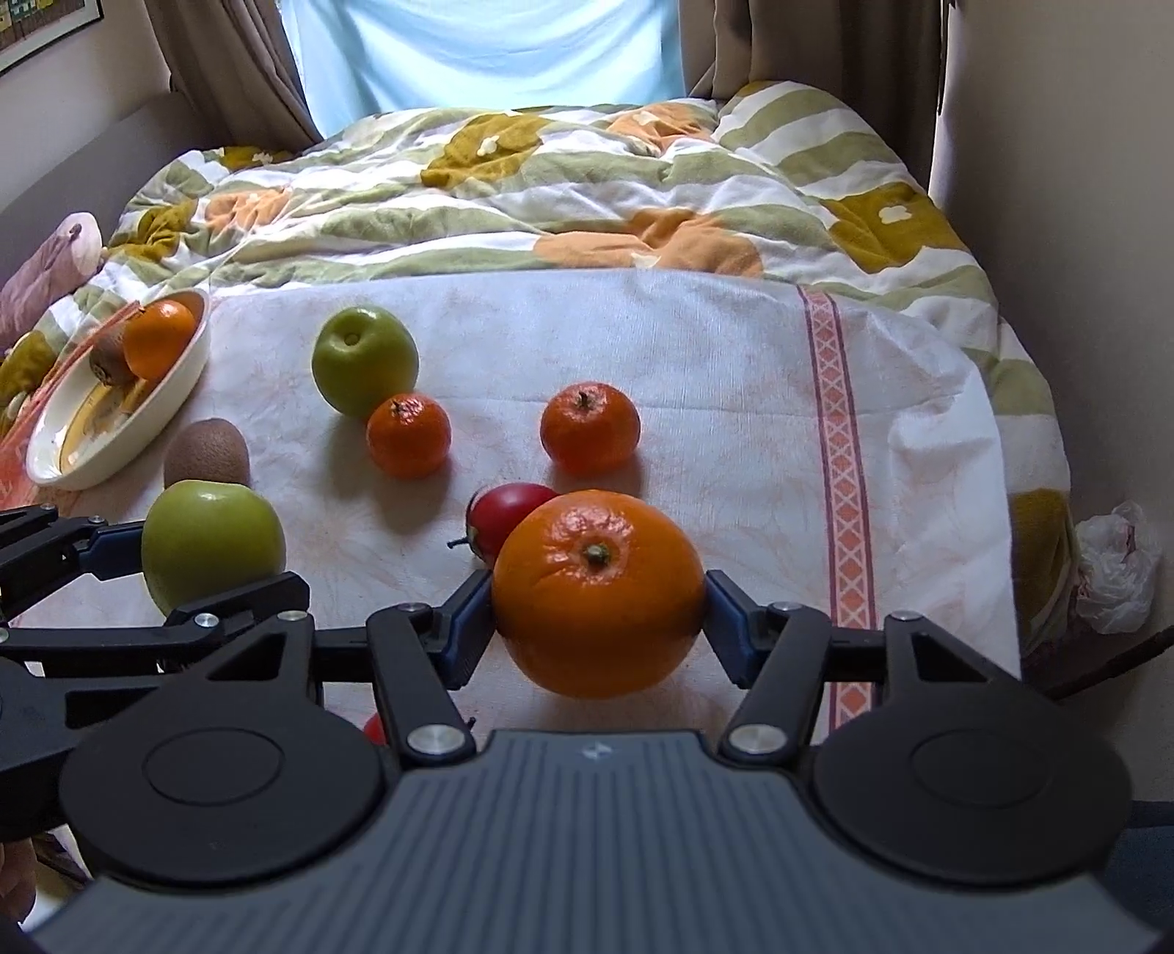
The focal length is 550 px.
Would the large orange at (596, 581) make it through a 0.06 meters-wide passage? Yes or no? Yes.
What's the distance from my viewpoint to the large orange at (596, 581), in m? Maybe 0.115 meters.
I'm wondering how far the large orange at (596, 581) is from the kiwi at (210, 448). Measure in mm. Roughly 214 millimeters in a straight line.
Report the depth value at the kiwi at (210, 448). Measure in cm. 21.7 centimeters from the camera.
